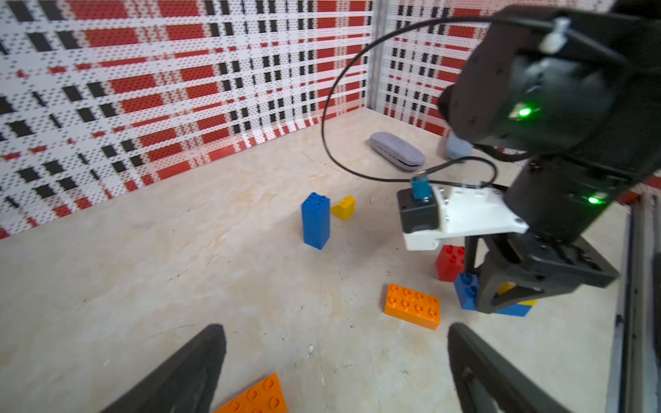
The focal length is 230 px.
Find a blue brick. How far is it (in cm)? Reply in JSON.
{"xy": [315, 208], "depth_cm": 32.3}
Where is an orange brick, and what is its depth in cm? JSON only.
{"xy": [411, 306], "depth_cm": 28.5}
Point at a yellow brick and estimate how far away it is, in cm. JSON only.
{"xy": [343, 210], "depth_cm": 40.5}
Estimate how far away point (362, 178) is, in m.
0.513
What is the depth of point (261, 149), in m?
0.600
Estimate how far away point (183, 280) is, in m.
0.323
